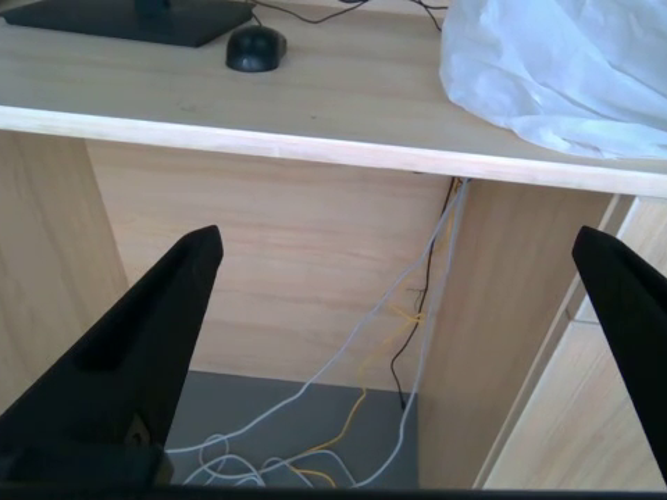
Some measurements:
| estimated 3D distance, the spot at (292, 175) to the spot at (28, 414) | 0.795m |
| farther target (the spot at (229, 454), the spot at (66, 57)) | the spot at (229, 454) |
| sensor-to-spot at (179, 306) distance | 0.102m |
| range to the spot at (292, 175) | 0.846m |
